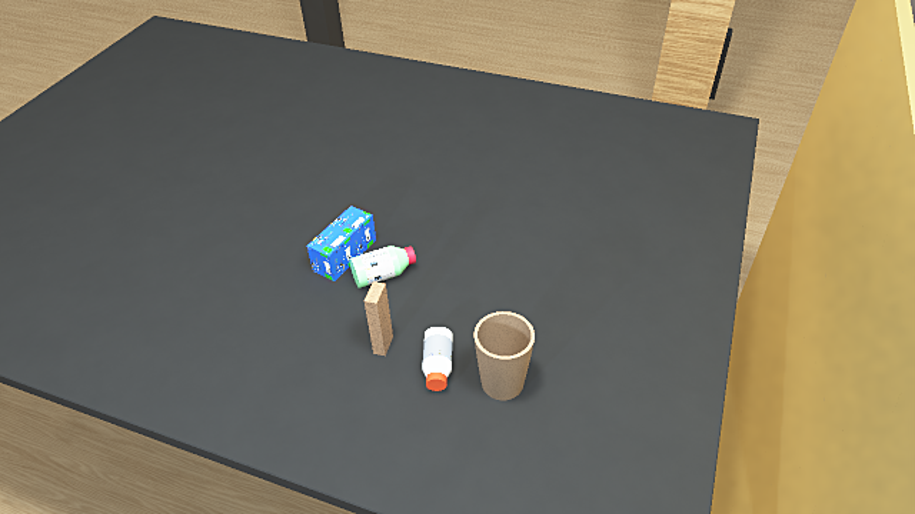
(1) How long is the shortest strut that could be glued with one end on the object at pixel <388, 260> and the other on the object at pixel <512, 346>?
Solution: 23.2 cm
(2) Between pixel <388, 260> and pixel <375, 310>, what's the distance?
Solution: 17.3 cm
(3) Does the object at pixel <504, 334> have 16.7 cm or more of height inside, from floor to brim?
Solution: no
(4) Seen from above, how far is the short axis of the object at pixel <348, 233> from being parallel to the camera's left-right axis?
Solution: 34 degrees
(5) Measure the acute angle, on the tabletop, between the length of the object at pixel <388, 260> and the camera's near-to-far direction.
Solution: 68 degrees
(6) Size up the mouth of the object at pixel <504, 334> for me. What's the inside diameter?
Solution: 7.4 cm
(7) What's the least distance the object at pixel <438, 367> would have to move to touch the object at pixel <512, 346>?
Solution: 4.2 cm
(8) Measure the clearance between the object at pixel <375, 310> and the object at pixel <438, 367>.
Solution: 5.4 cm
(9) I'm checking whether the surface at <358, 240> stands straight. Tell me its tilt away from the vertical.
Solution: 1 degree
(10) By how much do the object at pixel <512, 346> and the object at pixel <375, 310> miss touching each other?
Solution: 14.5 cm
